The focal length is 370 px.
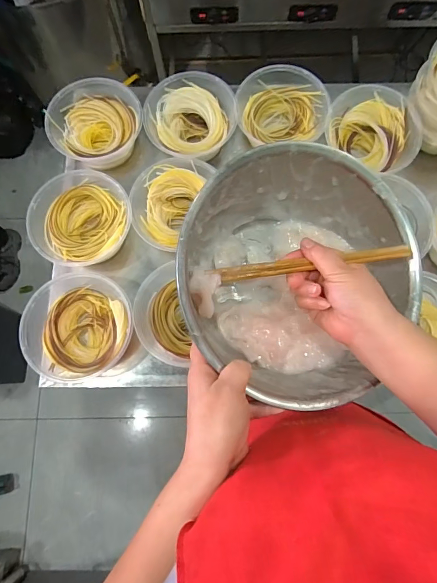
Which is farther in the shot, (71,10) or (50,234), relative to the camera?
(71,10)

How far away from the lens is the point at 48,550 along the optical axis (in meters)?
1.238

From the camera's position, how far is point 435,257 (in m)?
0.618

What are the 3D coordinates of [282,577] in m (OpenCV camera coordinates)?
(0.037, 0.164, 0.211)

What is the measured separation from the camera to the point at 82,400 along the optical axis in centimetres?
135.6

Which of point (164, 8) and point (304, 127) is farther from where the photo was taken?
point (164, 8)

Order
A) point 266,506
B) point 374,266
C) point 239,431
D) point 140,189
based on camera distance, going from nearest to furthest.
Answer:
point 266,506, point 239,431, point 374,266, point 140,189

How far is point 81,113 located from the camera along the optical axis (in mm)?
680

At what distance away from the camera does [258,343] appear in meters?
0.439

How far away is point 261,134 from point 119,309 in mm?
397

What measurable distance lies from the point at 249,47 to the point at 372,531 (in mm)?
1758

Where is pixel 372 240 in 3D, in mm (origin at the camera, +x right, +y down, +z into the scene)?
(187, -61, 445)

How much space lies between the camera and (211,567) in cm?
22.8

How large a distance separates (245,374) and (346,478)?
116 millimetres

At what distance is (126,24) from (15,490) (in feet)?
5.420

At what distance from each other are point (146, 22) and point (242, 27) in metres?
0.286

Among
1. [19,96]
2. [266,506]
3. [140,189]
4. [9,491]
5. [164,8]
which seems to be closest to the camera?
[266,506]

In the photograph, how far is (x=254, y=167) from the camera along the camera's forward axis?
15.17 inches

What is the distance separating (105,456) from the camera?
1.341 m

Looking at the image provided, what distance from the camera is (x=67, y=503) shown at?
1292 millimetres

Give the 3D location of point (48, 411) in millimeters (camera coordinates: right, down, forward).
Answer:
(-620, 439, 1347)

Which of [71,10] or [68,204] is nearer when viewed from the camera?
[68,204]

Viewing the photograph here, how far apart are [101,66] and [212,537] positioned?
149.1 cm
